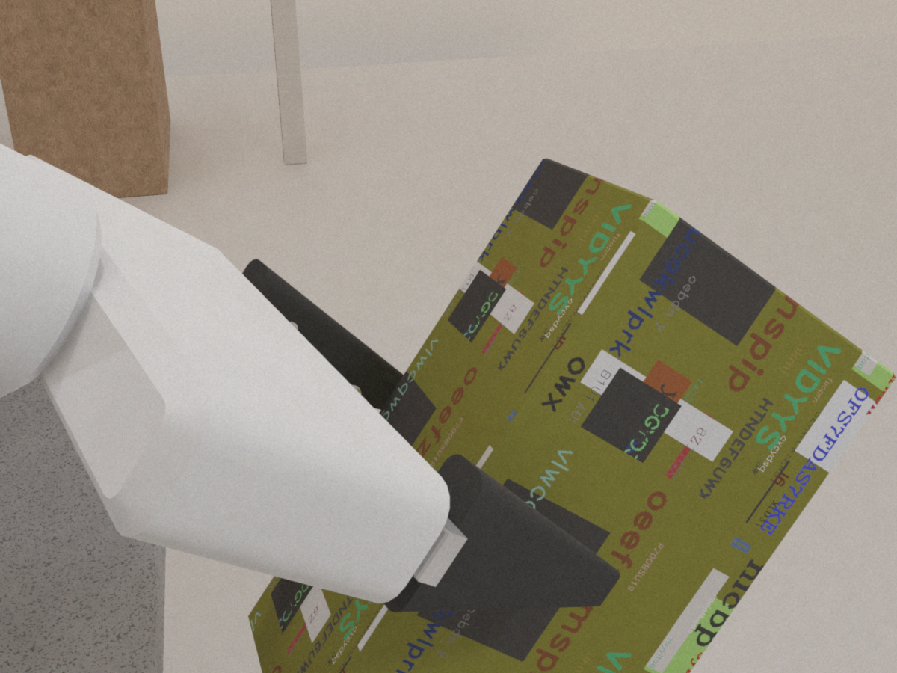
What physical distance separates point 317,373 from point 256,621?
13.9cm

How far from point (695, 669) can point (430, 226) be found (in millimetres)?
1613

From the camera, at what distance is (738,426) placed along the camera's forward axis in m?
0.281

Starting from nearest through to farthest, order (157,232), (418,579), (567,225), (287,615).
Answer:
(418,579), (157,232), (567,225), (287,615)

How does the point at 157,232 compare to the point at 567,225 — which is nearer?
the point at 157,232

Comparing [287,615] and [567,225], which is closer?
[567,225]

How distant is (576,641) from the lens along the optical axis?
287mm

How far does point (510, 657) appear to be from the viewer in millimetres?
281

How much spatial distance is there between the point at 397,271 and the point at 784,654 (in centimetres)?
136.9

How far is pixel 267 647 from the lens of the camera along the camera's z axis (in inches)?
12.22

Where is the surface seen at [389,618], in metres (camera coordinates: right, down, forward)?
(-0.015, 0.071, 0.266)

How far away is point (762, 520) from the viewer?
0.294 m

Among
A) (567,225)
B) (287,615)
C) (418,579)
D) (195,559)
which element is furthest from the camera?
(195,559)

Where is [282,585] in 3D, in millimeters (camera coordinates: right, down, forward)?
(-50, 76, 322)

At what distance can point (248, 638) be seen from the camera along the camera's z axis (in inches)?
53.50

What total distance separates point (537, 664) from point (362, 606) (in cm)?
5.0

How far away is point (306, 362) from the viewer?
0.221 m

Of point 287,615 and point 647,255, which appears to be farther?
point 287,615

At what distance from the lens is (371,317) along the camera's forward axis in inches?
87.75

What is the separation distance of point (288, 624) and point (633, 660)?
0.099 meters

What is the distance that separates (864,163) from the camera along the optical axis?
10.357 ft

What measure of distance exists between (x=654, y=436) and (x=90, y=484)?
0.428 metres

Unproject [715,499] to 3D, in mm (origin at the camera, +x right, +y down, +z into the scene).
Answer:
(72, 44, 286)
